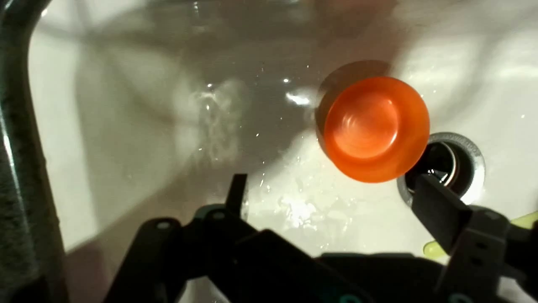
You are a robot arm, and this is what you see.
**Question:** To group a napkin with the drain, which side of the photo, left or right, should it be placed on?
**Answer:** Right

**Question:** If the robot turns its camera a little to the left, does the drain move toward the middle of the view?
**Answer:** No

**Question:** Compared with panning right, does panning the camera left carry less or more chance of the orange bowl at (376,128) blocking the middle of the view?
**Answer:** Less

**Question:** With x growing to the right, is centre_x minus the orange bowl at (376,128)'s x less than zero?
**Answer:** Yes

